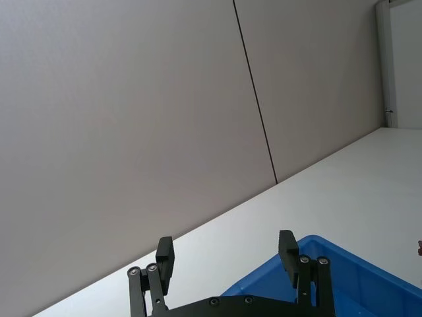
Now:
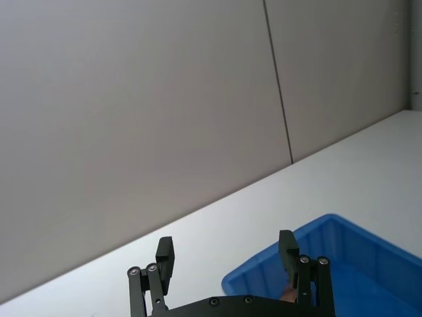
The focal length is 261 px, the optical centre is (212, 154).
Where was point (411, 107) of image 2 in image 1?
[388, 125]
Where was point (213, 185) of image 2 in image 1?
[199, 209]
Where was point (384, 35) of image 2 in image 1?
[356, 59]
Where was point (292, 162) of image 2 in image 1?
[276, 182]
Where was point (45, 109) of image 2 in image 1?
[24, 139]
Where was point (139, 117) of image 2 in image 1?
[121, 143]
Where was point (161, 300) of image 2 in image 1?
on the gripper
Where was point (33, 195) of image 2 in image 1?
[11, 227]
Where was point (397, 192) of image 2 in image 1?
[377, 209]
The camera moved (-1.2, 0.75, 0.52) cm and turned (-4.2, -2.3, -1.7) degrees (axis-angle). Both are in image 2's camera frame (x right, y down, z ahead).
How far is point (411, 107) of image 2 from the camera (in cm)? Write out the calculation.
Same point in image 1: (388, 125)
Lens distortion: small
Corrected for the turn = (388, 125) rotated by (4.2, 2.3, 1.7) degrees = (407, 110)
Parallax in x = 407 − 411 = -4 px, too small to triangulate
Estimated depth ≈ 74.5 cm
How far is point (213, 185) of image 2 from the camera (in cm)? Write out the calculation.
Same point in image 1: (199, 209)
Lens distortion: small
Corrected for the turn = (199, 209) rotated by (4.2, 2.3, 1.7) degrees = (208, 189)
Parallax in x = 208 − 213 = -5 px, too small to triangulate
Estimated depth ≈ 57.7 cm
